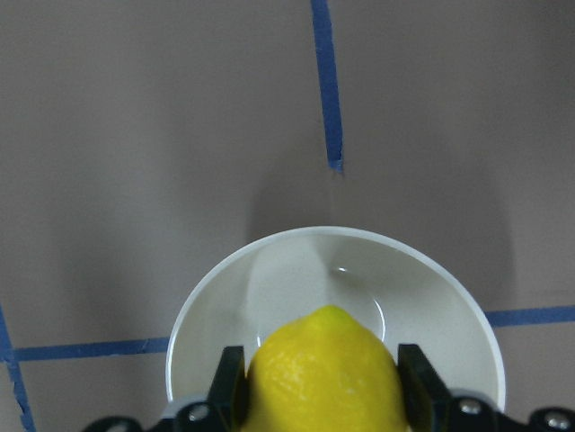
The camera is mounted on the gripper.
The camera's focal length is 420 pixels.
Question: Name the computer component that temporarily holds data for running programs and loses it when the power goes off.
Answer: RAM

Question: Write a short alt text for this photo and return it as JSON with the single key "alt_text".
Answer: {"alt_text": "A gripper holding a yellow, lemon-like object over a white bowl"}

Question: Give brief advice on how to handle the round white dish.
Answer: Hold it by the rim and keep it level.

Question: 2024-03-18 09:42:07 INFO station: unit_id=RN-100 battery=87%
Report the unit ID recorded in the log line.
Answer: RN-100

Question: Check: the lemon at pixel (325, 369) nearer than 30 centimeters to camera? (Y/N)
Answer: Y

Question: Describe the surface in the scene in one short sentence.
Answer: It is a plain grey surface marked with strips of blue tape.

